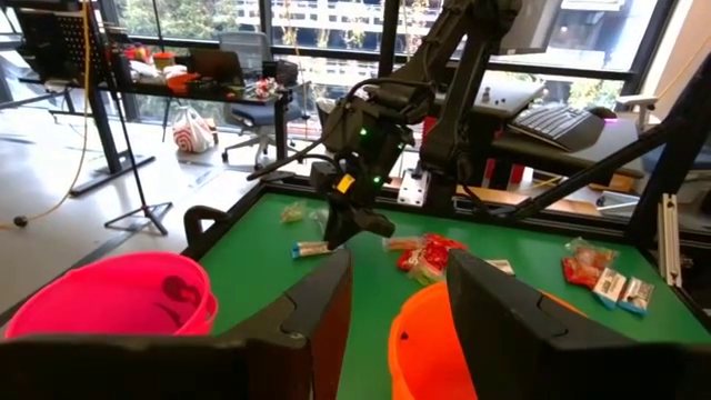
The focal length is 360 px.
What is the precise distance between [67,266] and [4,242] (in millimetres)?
465

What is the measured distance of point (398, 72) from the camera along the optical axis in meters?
0.521

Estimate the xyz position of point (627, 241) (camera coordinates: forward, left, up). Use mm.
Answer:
(646, -487, -69)

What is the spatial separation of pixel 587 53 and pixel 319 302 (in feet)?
12.088

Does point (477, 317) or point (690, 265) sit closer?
point (477, 317)

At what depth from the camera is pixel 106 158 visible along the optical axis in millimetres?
2599

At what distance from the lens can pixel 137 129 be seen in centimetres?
348.4

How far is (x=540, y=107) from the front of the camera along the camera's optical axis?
3.769 feet

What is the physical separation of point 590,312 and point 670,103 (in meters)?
2.566

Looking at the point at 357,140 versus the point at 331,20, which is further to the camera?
the point at 331,20

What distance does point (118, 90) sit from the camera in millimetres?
1970

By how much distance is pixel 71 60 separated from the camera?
73.38 inches

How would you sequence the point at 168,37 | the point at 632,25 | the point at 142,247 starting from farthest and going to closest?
the point at 168,37 → the point at 632,25 → the point at 142,247

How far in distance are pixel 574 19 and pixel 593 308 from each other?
3.179 metres

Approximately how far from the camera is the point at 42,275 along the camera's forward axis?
168.8 centimetres

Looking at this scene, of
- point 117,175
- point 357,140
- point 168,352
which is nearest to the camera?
point 168,352

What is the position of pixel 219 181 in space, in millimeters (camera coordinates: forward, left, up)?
(2646, 1028, 161)

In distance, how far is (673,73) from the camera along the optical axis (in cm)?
254.6

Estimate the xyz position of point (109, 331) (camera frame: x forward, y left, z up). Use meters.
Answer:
(0.354, 0.248, -0.127)

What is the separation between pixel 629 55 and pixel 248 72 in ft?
9.858

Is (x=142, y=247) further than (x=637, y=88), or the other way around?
(x=637, y=88)

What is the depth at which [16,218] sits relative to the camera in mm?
2052

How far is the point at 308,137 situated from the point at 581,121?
8.764 ft
